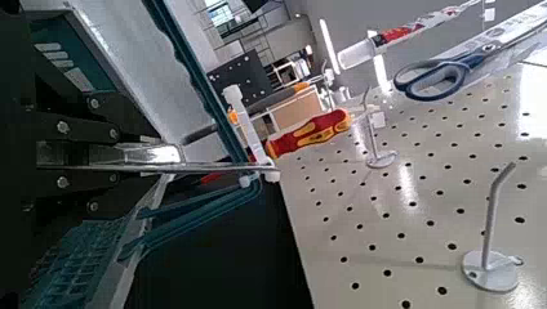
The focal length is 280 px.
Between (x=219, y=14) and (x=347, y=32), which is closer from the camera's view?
(x=347, y=32)

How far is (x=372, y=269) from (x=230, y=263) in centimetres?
16.8

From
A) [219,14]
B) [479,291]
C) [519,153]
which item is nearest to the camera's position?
[479,291]

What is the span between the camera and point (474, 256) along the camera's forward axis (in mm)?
216

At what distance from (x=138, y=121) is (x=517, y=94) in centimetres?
44.1

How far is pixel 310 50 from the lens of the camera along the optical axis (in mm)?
6667

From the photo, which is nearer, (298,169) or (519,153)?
(519,153)

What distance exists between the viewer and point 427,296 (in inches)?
8.21

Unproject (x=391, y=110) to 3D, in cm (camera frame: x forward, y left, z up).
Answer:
(44.6, -18.7, 7.4)

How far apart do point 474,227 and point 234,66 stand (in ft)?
14.417

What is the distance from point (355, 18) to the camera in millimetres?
3933

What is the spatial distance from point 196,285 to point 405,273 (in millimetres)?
227

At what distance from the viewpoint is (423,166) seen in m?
0.318

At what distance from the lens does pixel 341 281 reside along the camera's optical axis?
0.807ft

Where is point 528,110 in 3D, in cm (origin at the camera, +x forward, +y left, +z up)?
(32.4, -29.7, 5.5)

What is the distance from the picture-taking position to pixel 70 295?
0.201m

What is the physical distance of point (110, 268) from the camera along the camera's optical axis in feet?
0.684

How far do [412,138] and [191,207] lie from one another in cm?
29.2

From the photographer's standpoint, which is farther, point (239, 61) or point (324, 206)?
point (239, 61)

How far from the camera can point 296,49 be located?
255.98 inches

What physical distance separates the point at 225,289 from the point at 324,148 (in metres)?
0.241

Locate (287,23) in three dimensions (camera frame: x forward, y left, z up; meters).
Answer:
(6.220, -0.274, 2.979)

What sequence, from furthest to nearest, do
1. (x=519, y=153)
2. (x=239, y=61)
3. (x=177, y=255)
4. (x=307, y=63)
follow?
(x=307, y=63) > (x=239, y=61) > (x=177, y=255) > (x=519, y=153)
